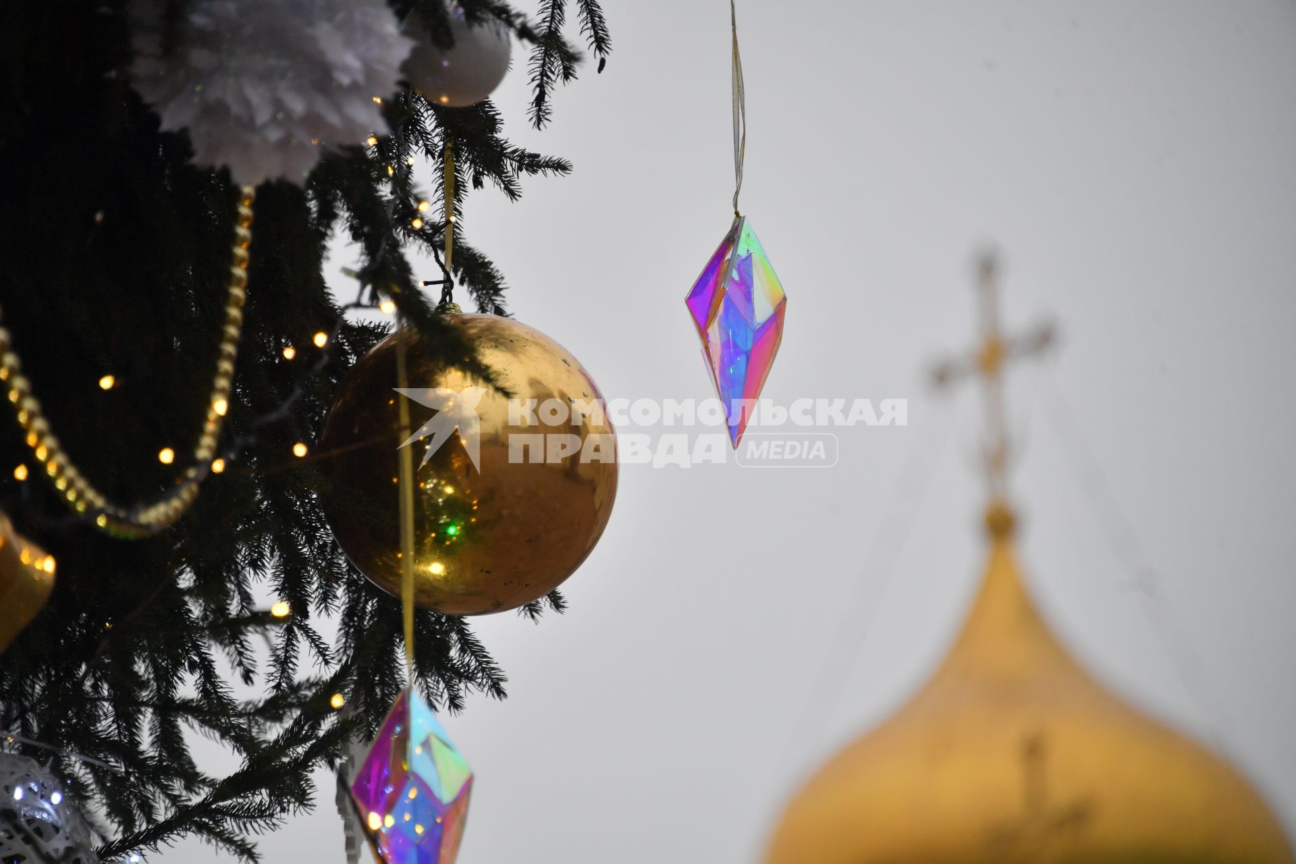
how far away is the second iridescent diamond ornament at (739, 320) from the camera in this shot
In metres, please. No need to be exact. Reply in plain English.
From the lens, the second iridescent diamond ornament at (739, 320) is about 1.38 metres away.
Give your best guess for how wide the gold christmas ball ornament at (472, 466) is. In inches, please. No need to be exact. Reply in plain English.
The breadth of the gold christmas ball ornament at (472, 466) is about 8 inches.
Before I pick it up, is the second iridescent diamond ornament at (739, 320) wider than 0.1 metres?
no
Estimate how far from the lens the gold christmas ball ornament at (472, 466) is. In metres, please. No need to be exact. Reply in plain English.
The distance from the camera to the gold christmas ball ornament at (472, 466) is 1.24 metres.
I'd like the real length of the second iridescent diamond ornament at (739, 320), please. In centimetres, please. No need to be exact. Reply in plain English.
Measured end to end, the second iridescent diamond ornament at (739, 320) is approximately 17 centimetres.
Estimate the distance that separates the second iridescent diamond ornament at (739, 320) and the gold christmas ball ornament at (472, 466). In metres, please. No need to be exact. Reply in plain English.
Between the second iridescent diamond ornament at (739, 320) and the gold christmas ball ornament at (472, 466), the distance is 0.25 metres.
